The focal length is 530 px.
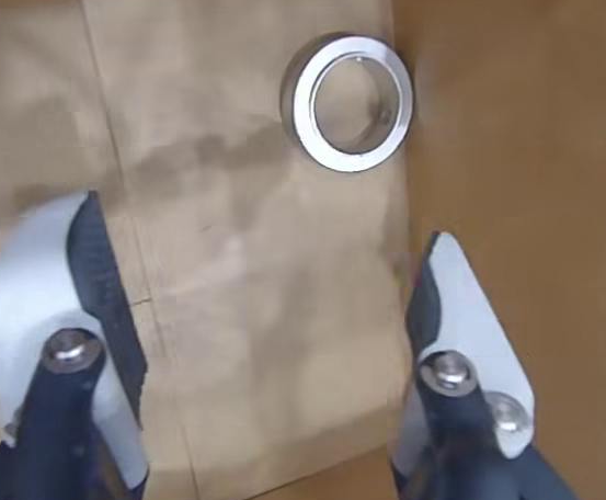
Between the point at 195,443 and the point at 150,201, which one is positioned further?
the point at 195,443

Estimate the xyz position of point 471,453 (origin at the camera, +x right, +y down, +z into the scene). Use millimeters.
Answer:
(24, 29, 77)

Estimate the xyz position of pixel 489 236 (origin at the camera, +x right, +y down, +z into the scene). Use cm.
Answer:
(6.2, -0.5, 17.9)

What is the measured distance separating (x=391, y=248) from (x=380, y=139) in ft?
0.168

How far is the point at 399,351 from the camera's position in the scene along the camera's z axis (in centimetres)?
24.9

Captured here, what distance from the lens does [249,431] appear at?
23.3 cm

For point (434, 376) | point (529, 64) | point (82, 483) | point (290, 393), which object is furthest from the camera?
point (290, 393)

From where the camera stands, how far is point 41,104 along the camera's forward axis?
16.4 cm

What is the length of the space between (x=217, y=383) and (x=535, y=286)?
0.419 ft

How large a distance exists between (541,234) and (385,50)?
0.085 metres

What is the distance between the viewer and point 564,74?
0.450 feet

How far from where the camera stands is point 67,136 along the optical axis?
0.170m

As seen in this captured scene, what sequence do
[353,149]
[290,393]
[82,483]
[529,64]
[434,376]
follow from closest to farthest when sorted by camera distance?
[82,483] < [434,376] < [529,64] < [353,149] < [290,393]

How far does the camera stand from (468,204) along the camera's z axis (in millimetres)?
186

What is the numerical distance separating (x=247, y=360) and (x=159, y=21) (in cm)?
13.6

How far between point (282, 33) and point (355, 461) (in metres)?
0.199

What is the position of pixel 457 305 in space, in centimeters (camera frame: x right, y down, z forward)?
(3.2, 1.1, 11.1)

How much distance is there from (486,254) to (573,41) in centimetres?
7.5

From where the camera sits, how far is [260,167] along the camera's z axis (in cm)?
19.8

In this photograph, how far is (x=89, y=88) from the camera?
0.552 ft

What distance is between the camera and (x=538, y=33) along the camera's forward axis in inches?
5.57

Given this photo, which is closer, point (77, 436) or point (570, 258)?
point (77, 436)
